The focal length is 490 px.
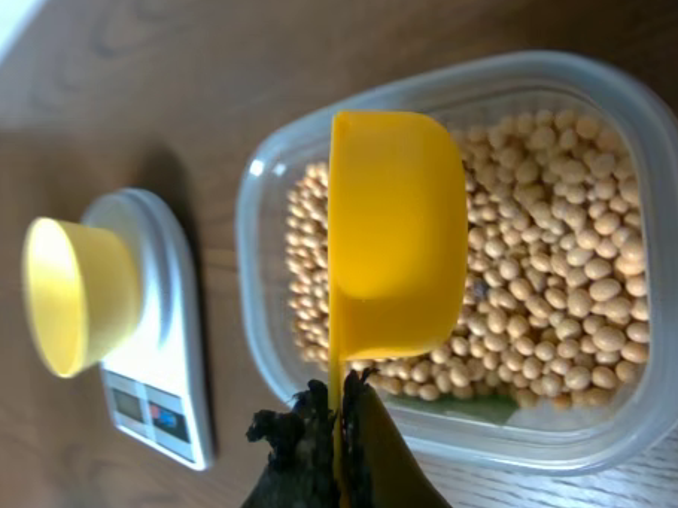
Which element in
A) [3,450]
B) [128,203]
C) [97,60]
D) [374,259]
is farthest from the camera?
[3,450]

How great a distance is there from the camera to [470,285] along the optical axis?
0.539ft

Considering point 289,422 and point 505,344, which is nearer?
point 289,422

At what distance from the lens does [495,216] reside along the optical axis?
159 mm

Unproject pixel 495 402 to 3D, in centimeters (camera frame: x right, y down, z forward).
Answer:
(5.1, 4.9, 15.9)

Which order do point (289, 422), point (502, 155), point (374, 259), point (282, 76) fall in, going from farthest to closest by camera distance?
point (282, 76) > point (502, 155) > point (374, 259) > point (289, 422)

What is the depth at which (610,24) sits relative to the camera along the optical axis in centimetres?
17.7

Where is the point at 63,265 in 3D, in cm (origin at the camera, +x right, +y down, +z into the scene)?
(-22.9, 1.0, 39.2)

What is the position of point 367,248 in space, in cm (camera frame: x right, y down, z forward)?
(0.6, -0.1, 10.3)

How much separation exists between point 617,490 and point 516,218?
0.12m

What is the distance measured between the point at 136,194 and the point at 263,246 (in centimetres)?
21.3

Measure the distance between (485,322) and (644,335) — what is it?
0.147 ft

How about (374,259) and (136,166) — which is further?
(136,166)

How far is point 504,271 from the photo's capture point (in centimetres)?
15.7

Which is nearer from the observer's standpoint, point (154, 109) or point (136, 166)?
point (154, 109)

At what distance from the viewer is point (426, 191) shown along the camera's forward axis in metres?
0.11

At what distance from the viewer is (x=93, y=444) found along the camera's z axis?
1.779 feet

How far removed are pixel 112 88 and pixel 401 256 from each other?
0.43 meters

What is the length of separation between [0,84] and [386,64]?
0.70 m

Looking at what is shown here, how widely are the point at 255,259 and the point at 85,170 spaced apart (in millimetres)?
376

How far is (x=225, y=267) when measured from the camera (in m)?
0.34

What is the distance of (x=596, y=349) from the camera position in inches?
5.55

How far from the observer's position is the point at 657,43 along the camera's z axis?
168 millimetres
